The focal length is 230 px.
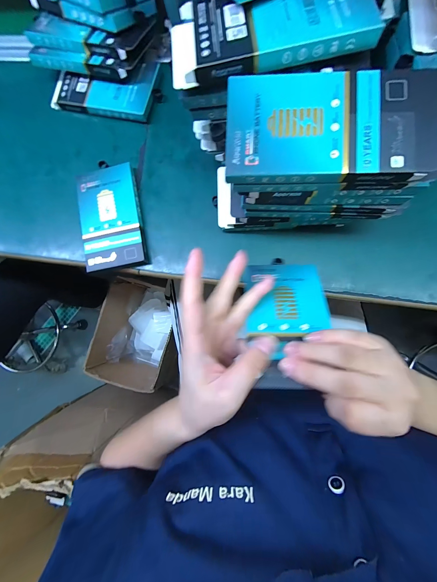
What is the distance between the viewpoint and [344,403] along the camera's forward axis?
163mm

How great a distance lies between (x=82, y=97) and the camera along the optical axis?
0.313 meters

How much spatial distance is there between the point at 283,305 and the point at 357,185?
117mm

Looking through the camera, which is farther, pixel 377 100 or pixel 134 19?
pixel 134 19

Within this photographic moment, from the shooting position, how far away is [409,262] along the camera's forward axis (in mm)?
266

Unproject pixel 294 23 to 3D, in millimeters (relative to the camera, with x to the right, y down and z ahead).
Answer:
(56, -197, 170)

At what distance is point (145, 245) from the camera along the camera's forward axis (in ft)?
0.974

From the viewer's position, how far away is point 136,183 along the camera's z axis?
1.013 ft

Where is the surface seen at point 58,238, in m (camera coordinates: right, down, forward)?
(-0.221, -0.072, 0.319)

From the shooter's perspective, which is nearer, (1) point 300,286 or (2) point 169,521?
(2) point 169,521

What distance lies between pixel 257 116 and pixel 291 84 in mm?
35

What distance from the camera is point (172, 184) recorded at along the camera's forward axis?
12.01 inches

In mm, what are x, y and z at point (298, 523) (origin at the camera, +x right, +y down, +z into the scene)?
(55, 160, 159)

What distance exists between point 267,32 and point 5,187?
1.251 feet

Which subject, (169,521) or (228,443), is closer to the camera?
(169,521)

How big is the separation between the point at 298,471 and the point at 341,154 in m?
0.247

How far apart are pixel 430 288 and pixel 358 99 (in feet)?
0.705

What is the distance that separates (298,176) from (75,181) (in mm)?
292

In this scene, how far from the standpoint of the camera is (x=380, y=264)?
0.271 m

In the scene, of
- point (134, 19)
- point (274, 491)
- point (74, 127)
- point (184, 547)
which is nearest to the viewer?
point (184, 547)

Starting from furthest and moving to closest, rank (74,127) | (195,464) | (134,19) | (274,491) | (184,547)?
(74,127), (134,19), (195,464), (274,491), (184,547)

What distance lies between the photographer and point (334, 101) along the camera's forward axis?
0.550 ft

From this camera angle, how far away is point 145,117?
12.05 inches
